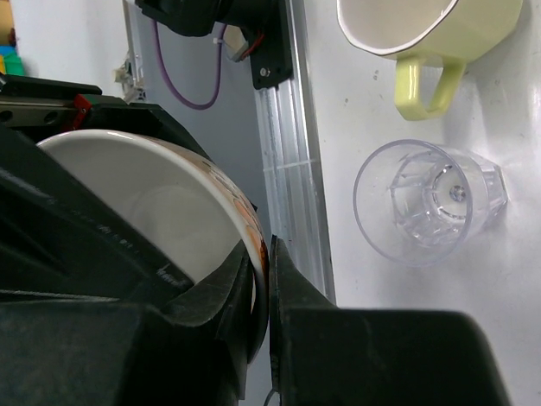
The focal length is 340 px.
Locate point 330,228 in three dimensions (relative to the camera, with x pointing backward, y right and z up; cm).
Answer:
(-39.5, 7.0, -3.0)

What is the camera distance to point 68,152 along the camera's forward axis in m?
0.132

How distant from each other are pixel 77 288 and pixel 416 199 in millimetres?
281

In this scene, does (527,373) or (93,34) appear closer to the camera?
(527,373)

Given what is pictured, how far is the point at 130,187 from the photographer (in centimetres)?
16.8

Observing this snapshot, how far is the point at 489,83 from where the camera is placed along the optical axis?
0.821ft

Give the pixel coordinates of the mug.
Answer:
[432, 23]

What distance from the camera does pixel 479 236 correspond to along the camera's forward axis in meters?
0.269

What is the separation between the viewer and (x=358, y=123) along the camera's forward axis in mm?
347

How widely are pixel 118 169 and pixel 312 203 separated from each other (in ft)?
0.925

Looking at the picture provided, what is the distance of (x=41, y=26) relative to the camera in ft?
4.966

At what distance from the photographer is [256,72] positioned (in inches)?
17.76

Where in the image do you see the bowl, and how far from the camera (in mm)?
[164,213], 178 mm

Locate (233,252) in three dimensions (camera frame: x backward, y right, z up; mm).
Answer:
(-123, -13, -18)

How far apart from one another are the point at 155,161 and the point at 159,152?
0.043 m

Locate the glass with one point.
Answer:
(423,200)

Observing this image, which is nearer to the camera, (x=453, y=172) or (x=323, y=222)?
(x=453, y=172)

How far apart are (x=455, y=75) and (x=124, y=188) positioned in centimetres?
22.4

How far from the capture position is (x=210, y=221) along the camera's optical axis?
173mm

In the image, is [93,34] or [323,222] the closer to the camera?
[323,222]
